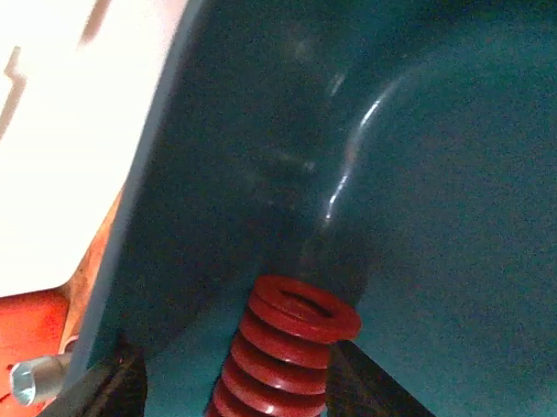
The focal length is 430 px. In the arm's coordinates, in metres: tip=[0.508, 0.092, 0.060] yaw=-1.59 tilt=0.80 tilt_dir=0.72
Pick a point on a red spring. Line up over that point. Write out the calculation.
Red spring: pixel (281, 388)
Spot straight below the gripper: (255, 356)
Error right in the image ≈ 0.005 m
Error up in the image ≈ -0.008 m
Image right, in the arm's axes = (cos(yaw), sin(yaw)) = (cos(-1.59), sin(-1.59)) = (-0.019, -1.000)
Image up, in the arm's axes = (-sin(yaw), cos(yaw)) = (1.000, -0.019)
Move = error right × image right + error up × image up = 0.005 × (-0.019, -1.000) + (-0.008) × (1.000, -0.019) = (-0.008, -0.005) m
Target = tip + move = (0.508, 0.092) + (-0.008, -0.005) = (0.500, 0.087) m
Length of the move = √((-0.008)² + (-0.005)²) = 0.009 m
Lined up already (within 0.02 m)? 0.009 < 0.02, so yes
